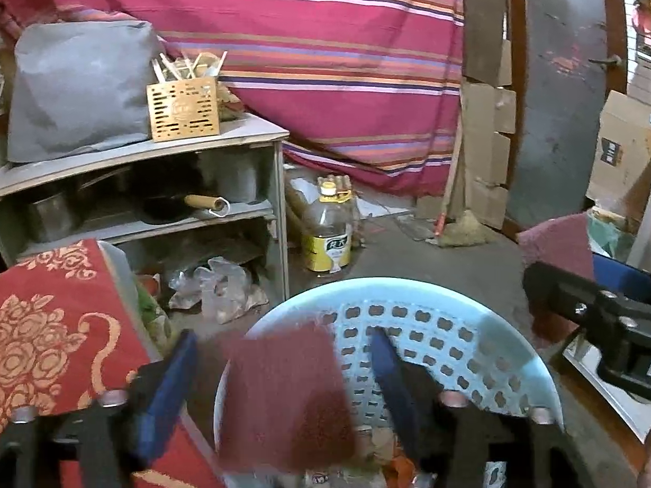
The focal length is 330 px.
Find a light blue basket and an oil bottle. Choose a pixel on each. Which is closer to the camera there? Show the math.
Light blue basket: pixel (439, 328), depth ≈ 28.2 cm
Oil bottle: pixel (327, 223), depth ≈ 105.1 cm
Depths: 28.2 < 105.1
Answer: light blue basket
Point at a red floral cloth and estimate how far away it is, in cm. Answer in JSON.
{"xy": [45, 335], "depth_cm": 25.1}
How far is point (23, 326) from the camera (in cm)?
26.1
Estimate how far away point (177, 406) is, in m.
0.088
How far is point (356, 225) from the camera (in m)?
1.281
